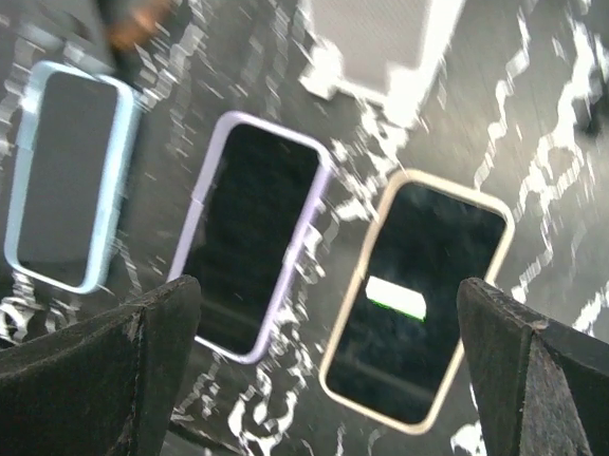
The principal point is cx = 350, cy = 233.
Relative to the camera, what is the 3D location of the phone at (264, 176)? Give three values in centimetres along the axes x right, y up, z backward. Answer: [-5.4, 3.6, -28.9]
